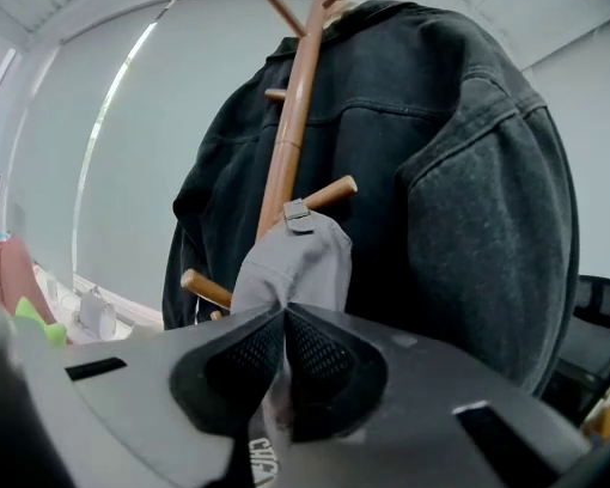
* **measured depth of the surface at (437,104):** 13.1 cm
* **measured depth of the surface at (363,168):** 17.3 cm
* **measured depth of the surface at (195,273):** 14.6 cm
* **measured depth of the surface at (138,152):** 61.5 cm
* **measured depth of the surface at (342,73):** 18.2 cm
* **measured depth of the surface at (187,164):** 66.7 cm
